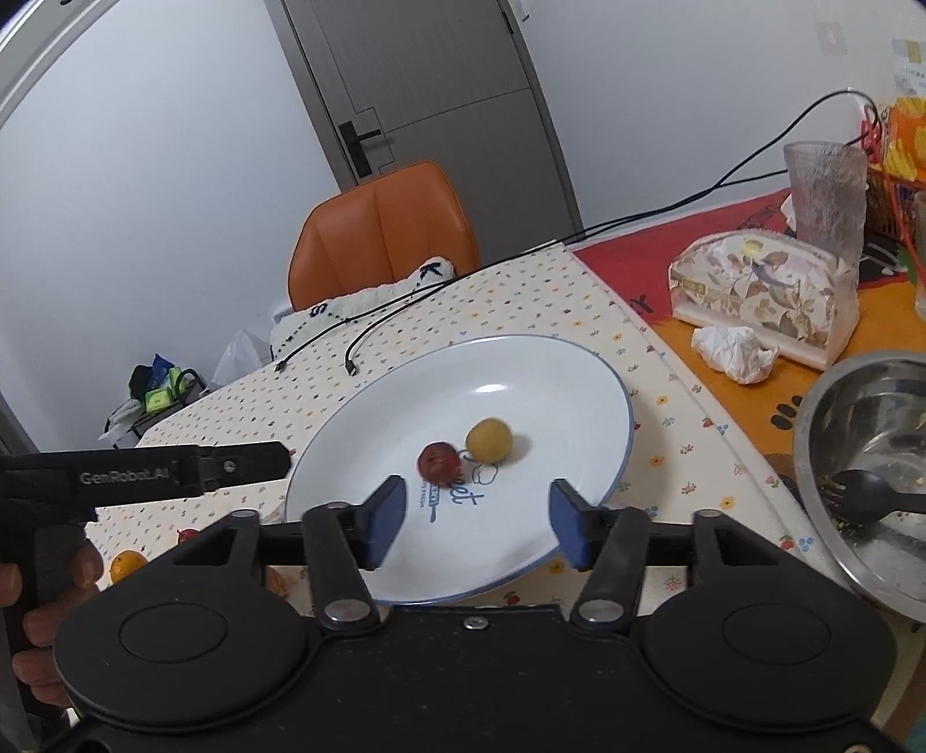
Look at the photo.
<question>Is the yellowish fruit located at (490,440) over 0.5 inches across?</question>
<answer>Yes</answer>
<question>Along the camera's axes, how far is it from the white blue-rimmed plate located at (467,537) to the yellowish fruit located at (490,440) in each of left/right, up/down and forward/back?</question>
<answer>Right by 0.5 inches, up by 1.9 inches and forward by 1.1 inches</answer>
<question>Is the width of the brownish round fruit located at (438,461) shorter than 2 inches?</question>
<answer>Yes</answer>
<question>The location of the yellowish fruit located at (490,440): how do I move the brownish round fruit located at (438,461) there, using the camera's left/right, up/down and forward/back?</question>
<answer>Right by 1.2 inches, up by 0.5 inches and forward by 0.0 inches</answer>
